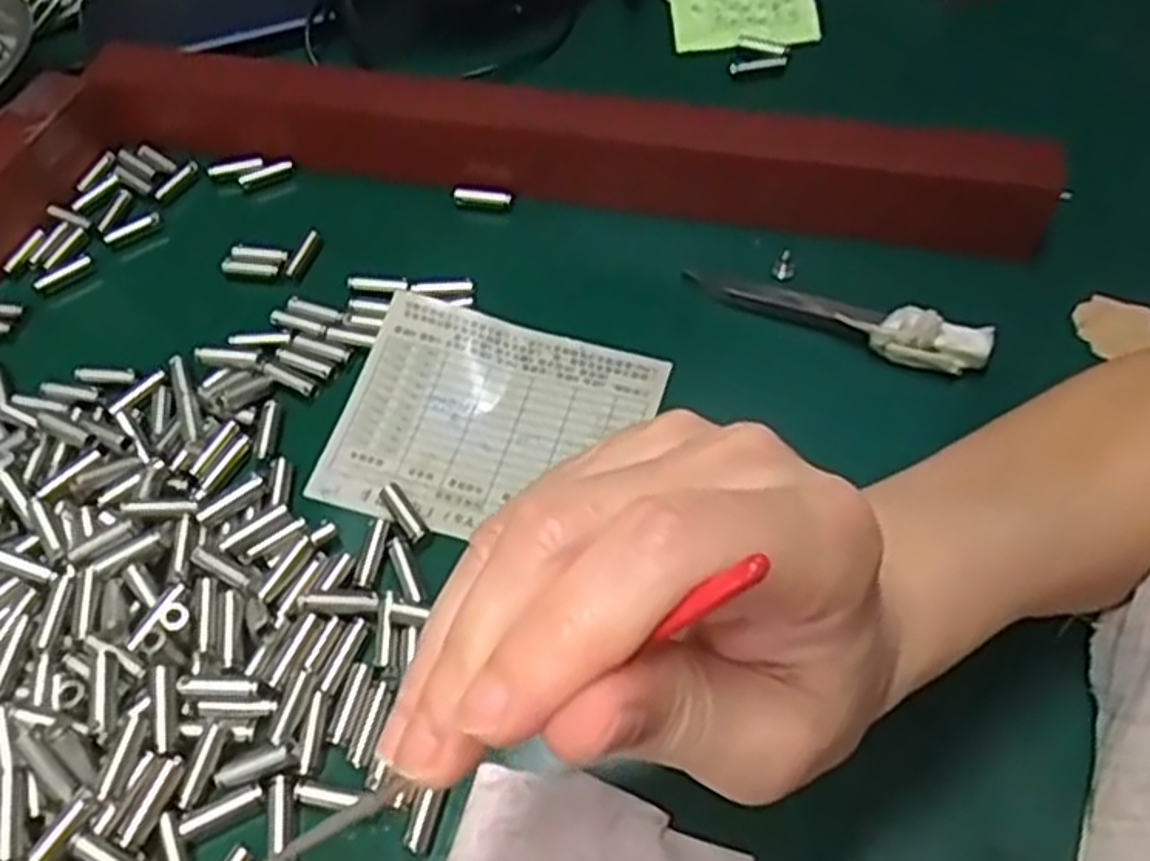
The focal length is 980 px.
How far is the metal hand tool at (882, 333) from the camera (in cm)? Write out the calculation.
Opposite edges: (687, 279), (995, 341)
Physical size across the line of sight ≈ 11.1 cm
Apparent size = √((995 - 687)² + (341 - 279)²) = 314 px
Depth = focal length · physical size / apparent size = 980 · 11.1 / 314 = 34.6 cm
